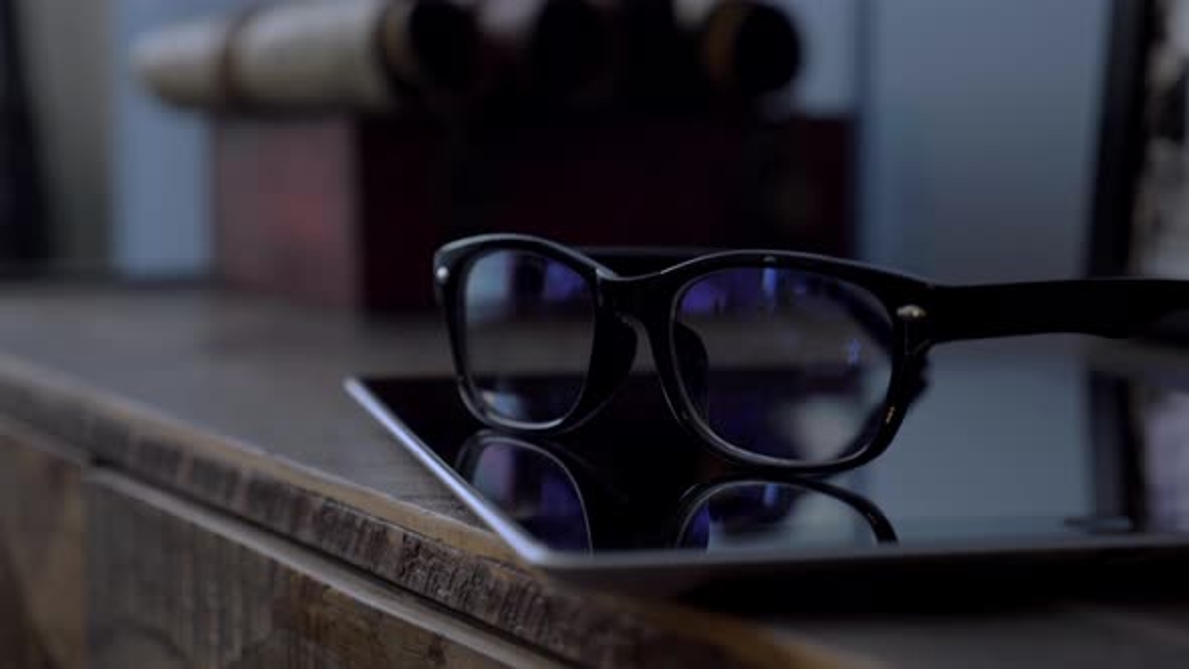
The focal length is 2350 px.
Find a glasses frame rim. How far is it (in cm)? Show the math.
Position in the image: (655, 323)
Endpoints: (442, 307), (921, 359)
Span in pixels = √((921 − 442)² + (359 − 307)²) = 482 px
True span ≈ 10.4 cm
Depth = focal length × true span / span in pixels = 2350 × 10.4 / 482 = 50.7 cm
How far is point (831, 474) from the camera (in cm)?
49.9
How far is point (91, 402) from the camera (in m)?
0.661
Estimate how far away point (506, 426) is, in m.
0.543
